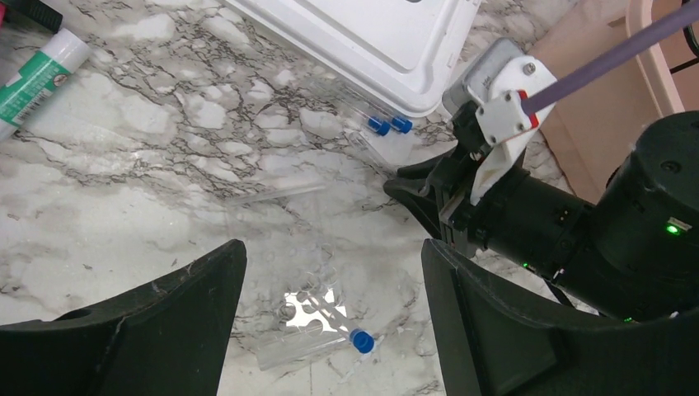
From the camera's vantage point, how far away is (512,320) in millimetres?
71

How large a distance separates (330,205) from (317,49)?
0.133 meters

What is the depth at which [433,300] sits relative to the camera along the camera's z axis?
0.130 meters

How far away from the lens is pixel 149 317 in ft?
0.245

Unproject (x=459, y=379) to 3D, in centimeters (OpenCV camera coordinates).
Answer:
(3.1, 5.1, 10.2)

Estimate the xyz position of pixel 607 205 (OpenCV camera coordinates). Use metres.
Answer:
(0.122, 0.001, 0.169)

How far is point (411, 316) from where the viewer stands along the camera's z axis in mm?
359

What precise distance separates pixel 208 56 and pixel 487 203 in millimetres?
233

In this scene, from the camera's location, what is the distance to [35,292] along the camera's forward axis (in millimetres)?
239

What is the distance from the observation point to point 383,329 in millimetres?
347

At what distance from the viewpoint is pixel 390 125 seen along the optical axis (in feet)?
1.106

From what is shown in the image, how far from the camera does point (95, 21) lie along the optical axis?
0.246 m

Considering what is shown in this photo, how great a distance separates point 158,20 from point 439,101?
25.4 centimetres

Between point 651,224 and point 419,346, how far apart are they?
0.264m

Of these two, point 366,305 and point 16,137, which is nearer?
point 16,137

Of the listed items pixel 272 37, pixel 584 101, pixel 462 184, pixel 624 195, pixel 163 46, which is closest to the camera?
pixel 624 195

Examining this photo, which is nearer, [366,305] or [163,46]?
[163,46]

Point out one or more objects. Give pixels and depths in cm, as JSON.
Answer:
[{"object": "blue cap", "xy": [361, 341], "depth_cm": 24.5}, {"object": "green-and-white marker", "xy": [36, 79], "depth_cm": 22.1}]
